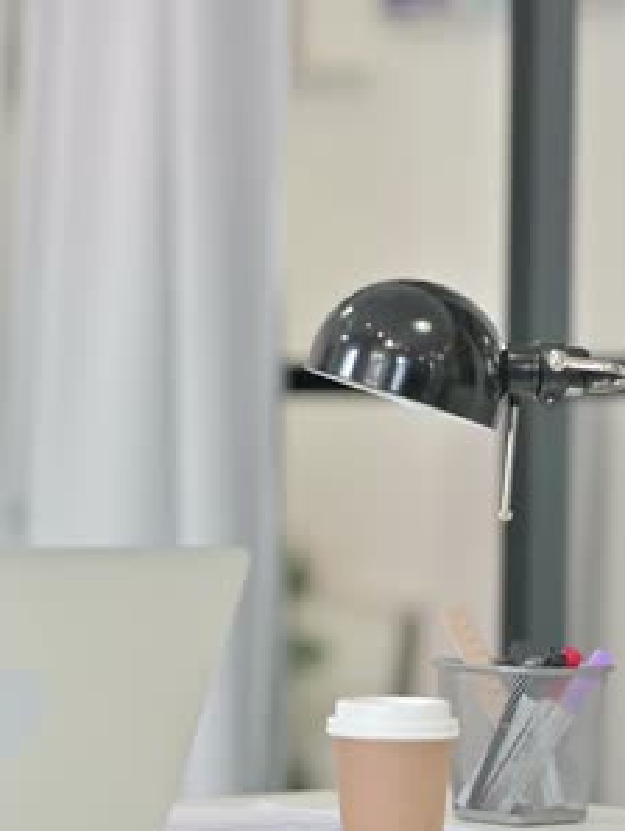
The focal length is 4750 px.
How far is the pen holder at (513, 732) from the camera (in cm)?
323.2
